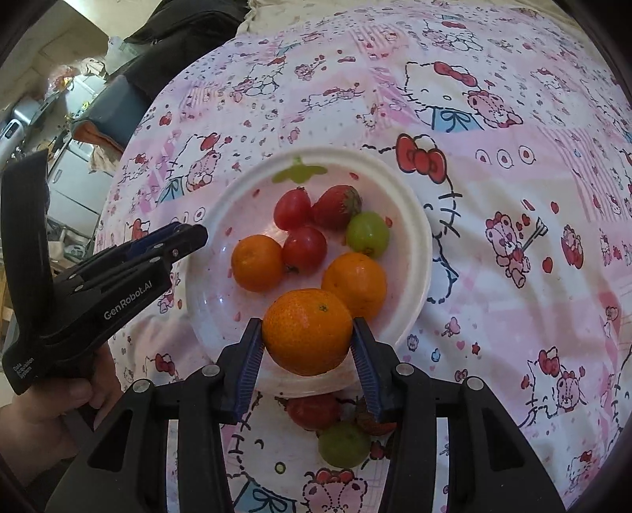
| the smooth green grape near (367,234) compared to point (239,334), nearer | The smooth green grape near (367,234). |
| viewer distance to the green cap near (353,200) | 16.6 cm. |
| farther of point (356,130) and point (353,218) | Point (356,130). |
| closer: point (423,317) or point (456,87) | Point (423,317). |
